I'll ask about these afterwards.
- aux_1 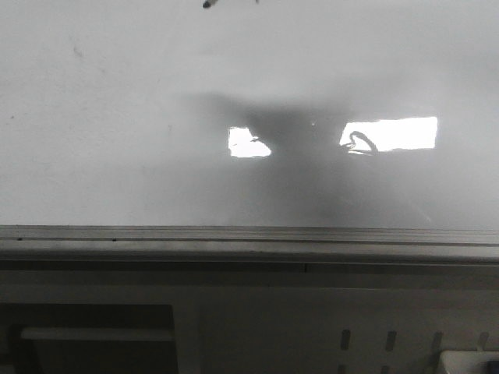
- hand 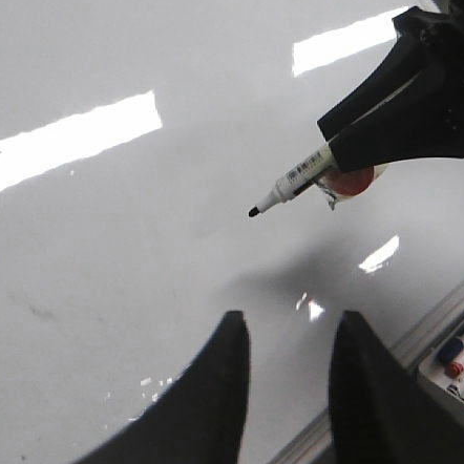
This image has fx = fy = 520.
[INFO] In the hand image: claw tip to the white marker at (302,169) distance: 6.9 inches
